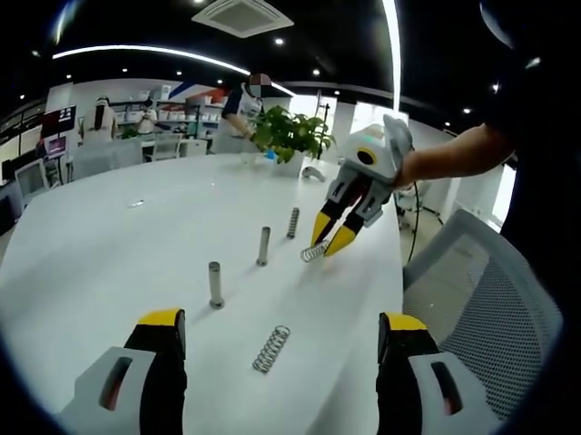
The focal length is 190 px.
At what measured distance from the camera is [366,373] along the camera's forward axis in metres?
0.132

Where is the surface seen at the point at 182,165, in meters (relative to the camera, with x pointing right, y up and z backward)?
(-0.524, 0.297, -0.823)

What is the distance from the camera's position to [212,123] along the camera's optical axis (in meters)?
4.380

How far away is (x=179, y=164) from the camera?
840mm

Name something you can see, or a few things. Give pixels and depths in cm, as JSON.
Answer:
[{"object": "potted plant", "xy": [290, 134], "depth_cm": 79.8}]

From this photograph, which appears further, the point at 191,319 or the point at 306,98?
the point at 306,98

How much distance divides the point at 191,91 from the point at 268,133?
5135 millimetres

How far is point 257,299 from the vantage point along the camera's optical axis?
0.209 meters

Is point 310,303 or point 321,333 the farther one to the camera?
point 310,303

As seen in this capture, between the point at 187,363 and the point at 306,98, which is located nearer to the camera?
the point at 187,363

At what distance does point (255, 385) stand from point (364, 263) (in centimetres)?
26.4

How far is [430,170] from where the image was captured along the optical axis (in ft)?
0.809

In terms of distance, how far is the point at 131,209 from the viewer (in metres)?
0.337

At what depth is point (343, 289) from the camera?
246mm

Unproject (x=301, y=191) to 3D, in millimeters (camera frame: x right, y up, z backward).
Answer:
(52, 117, -668)

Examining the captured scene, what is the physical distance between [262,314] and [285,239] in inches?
6.78

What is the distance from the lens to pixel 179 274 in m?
0.216

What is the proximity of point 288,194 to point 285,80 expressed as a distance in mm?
5611
